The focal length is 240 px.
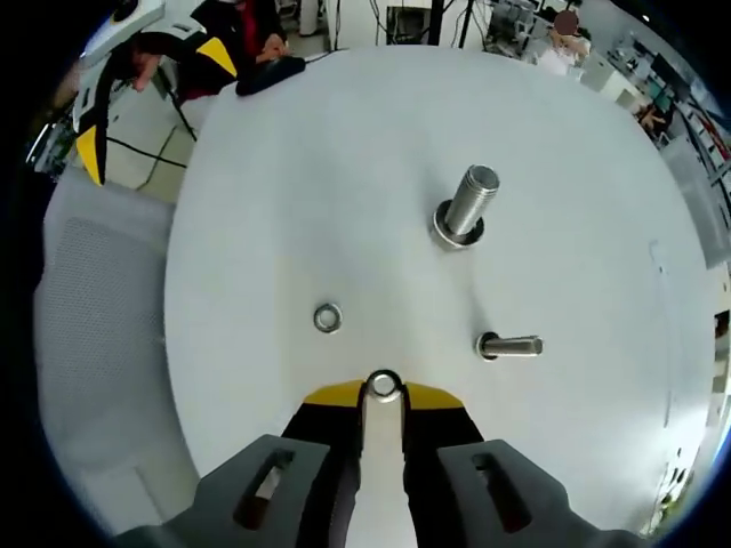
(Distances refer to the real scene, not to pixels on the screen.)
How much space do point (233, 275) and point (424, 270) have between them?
14.0 cm

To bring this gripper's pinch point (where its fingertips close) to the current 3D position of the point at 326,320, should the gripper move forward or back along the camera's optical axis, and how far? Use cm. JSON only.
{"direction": "forward", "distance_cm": 2.6}

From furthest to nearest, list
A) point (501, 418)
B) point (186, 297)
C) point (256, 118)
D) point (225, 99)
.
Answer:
point (225, 99) > point (256, 118) > point (186, 297) > point (501, 418)

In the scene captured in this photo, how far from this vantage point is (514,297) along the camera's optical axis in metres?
0.150

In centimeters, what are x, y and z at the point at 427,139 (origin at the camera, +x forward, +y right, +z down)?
(19.3, 5.0, -12.8)

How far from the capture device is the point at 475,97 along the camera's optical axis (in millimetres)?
218

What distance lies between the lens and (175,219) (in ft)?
0.602

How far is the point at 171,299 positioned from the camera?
0.525ft

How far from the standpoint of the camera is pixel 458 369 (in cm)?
13.9

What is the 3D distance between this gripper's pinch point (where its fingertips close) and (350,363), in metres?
0.027

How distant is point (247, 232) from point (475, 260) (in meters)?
0.174

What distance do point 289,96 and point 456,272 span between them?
0.284m

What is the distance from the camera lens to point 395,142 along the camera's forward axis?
0.192 m

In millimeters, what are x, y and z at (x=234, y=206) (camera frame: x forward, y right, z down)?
(181, -122, -64)

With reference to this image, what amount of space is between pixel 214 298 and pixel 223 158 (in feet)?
0.514

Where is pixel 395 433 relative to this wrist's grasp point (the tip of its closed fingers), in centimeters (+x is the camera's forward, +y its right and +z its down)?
(0.4, 1.0, 3.5)

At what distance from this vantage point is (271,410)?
0.135 m

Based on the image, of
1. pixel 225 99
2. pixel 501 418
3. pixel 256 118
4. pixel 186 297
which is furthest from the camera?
pixel 225 99

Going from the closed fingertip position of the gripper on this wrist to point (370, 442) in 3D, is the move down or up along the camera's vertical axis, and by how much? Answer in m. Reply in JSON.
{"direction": "down", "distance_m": 0.041}

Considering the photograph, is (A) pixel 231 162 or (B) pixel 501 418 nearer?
(B) pixel 501 418

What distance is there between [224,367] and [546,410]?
239 millimetres

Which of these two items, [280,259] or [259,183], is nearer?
[280,259]

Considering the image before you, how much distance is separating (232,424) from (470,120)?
0.351 m

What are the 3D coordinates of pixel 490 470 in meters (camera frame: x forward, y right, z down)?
(0.046, 0.033, 0.054)

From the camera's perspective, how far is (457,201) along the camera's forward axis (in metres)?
0.123

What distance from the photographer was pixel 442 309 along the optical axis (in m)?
0.151

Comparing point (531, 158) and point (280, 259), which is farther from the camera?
point (531, 158)
